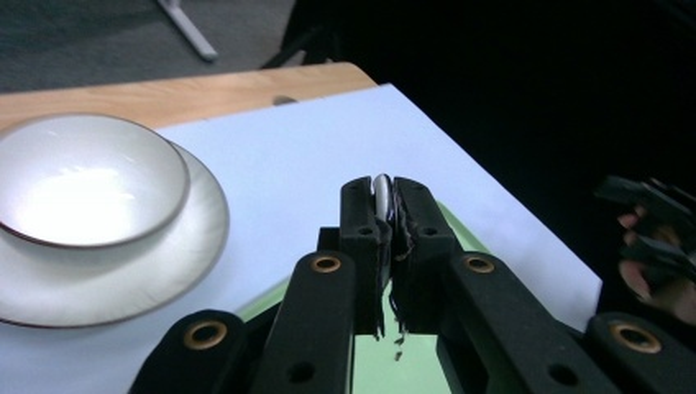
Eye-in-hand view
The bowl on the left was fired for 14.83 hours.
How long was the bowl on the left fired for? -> 14.83 hours
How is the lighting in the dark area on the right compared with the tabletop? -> Much darker than the tabletop
The spot @ (381, 191) from the surface at (468, 86), distance? -> 124.1 centimeters.
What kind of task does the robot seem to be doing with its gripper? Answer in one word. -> Grasping
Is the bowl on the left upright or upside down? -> The bowl is upright, with its open side facing up.
